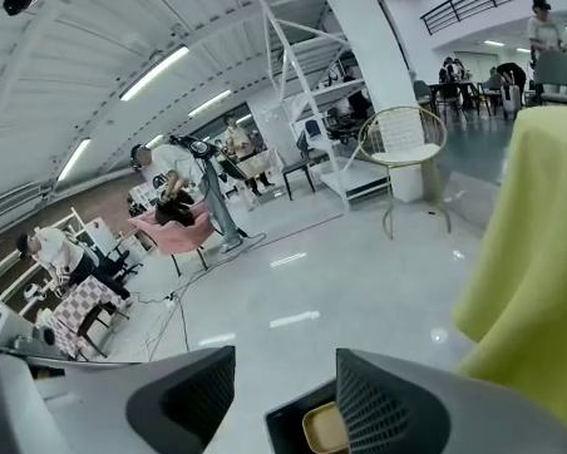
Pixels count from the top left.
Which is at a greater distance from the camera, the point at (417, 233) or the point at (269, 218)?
The point at (269, 218) is the farther one.
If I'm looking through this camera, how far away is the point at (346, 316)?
It's about 2.6 ft away.
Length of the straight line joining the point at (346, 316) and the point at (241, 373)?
It comes to 1.9 ft.
